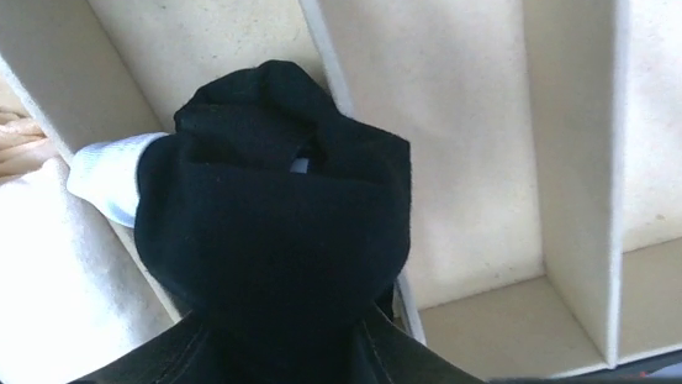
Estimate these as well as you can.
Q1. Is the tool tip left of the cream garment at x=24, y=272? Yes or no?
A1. no

